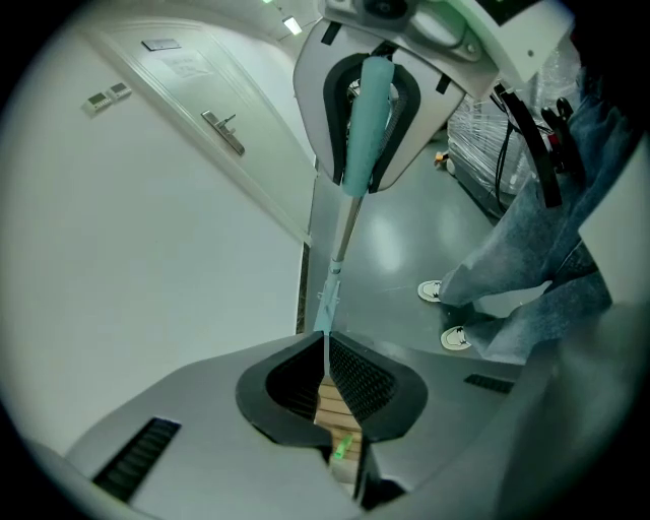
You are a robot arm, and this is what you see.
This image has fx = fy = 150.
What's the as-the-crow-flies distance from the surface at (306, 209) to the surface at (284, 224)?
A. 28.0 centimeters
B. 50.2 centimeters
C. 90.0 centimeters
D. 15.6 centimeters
B.
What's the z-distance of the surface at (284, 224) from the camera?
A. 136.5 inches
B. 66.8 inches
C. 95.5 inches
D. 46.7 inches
D.
